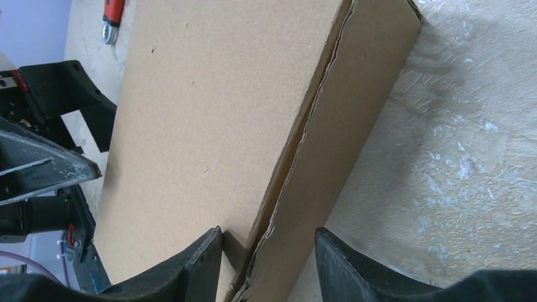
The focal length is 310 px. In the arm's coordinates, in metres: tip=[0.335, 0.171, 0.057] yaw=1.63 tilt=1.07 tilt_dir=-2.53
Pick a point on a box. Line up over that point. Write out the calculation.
Box: at (260, 77)
Where the gripper would land: (269, 227)
Offset right in the image ≈ 0.014 m (measured in the arm's xy plane; from this camera angle, the point appears left of the landing spot)
Offset up in the image ≈ 0.065 m
Image right, in the arm's axes = (cos(yaw), sin(yaw)) = (cos(1.63), sin(1.63)) = (-0.059, 0.998)
Image up, in the arm's axes = (-sin(yaw), cos(yaw)) = (-0.998, -0.059)
Move = offset right × image right + offset up × image up = 0.014 × (-0.059, 0.998) + 0.065 × (-0.998, -0.059) = (-0.066, 0.010) m
Goal = tip + move = (0.335, 0.171) + (-0.066, 0.010) = (0.269, 0.181) m
Length of the move = √((-0.066)² + 0.010²) = 0.067 m
Lined up before the move (within 0.02 m)? 0.067 ≥ 0.02, so no
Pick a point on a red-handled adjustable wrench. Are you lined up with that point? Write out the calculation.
Red-handled adjustable wrench: at (114, 17)
Where the gripper would land: (269, 227)
Offset right in the image ≈ -0.321 m
Offset up in the image ≈ 0.241 m
Image right, in the arm's axes = (cos(yaw), sin(yaw)) = (cos(1.63), sin(1.63)) = (-0.059, 0.998)
Image up, in the arm's axes = (-sin(yaw), cos(yaw)) = (-0.998, -0.059)
Move = offset right × image right + offset up × image up = -0.321 × (-0.059, 0.998) + 0.241 × (-0.998, -0.059) = (-0.222, -0.335) m
Goal = tip + move = (0.335, 0.171) + (-0.222, -0.335) = (0.113, -0.164) m
Length of the move = √((-0.222)² + (-0.335)²) = 0.402 m
Lined up (within 0.02 m)? 0.402 ≥ 0.02, so no
